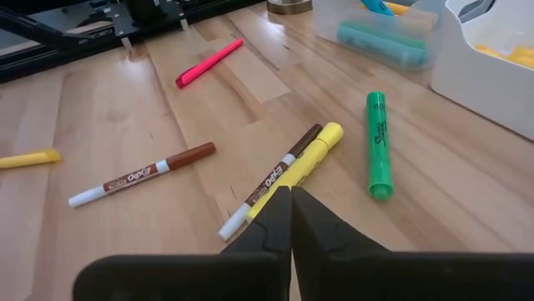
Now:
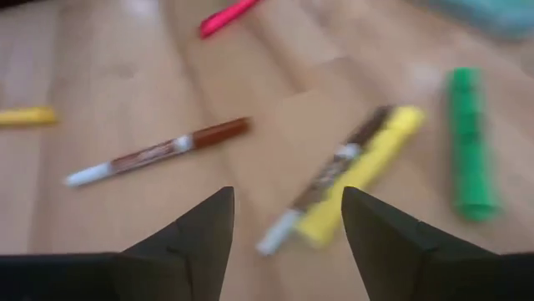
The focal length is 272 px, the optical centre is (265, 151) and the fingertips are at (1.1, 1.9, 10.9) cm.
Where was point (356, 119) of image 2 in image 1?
[297, 136]
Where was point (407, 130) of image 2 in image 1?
[332, 139]
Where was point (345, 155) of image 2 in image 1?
[285, 160]
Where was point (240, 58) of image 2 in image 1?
[210, 100]
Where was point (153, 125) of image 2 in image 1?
[140, 155]
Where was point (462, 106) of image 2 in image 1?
[373, 118]
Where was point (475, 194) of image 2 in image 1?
[378, 178]
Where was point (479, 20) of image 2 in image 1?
[391, 59]
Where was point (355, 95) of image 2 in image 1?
[297, 119]
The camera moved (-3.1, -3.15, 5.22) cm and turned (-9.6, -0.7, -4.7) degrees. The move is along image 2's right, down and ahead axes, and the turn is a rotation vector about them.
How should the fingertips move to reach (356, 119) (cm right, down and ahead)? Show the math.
Same point in image 1: (297, 136)
Lens distortion: small
With the camera's turn undone = (297, 136) rotated by (9.6, 0.7, 4.7) degrees = (304, 92)
Disparity in x = 304 - 356 = -52 px
Pixels from centre = 304 - 265 = 39 px
Depth = (focal length * move right - pixels from centre * move ahead) / disparity = (272 * (-3.1) - 39 * 5.22) / (-52) = (-843.2 - 203.58) / (-52) = -1046.78 / (-52) = 20.1 cm
Right of the camera = (x - centre x) * depth / focal length = (356 - 265) * 20.1 / 272 = 6.7 cm
Down from the camera = (y - centre y) * depth / focal length = (119 - 151) * 20.1 / 272 = -2.4 cm
Offset = (right, down, depth) - fingertips = (6.7, -2.4, 20.1) - (1.1, 1.9, 10.9) = (5.6, -4.3, 9.2) cm
Is that point where the fingertips would close? no
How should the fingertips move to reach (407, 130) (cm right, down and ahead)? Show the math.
Same point in image 1: (332, 139)
Lens distortion: small
With the camera's turn undone = (332, 139) rotated by (9.6, 0.7, 4.7) degrees = (340, 98)
Disparity in x = 340 - 407 = -67 px
Pixels from centre = 340 - 265 = 75 px
Depth = (focal length * move right - pixels from centre * move ahead) / disparity = (272 * (-3.1) - 75 * 5.22) / (-67) = (-843.2 - 391.5) / (-67) = -1234.7 / (-67) = 18.4 cm
Right of the camera: about 9.7 cm
Down from the camera: about -1.5 cm
Offset = (right, down, depth) - fingertips = (9.7, -1.5, 18.4) - (1.1, 1.9, 10.9) = (8.6, -3.4, 7.5) cm
Is that point where the fingertips would close? no
